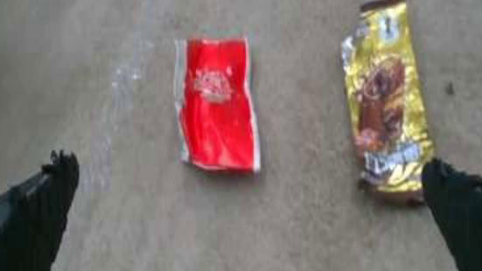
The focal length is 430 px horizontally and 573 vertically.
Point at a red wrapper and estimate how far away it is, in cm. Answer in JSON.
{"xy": [219, 104], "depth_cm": 46.2}
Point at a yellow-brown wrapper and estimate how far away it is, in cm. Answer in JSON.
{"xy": [385, 101], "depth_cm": 44.4}
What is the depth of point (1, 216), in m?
0.091
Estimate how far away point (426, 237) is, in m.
0.375
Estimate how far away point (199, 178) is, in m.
0.470
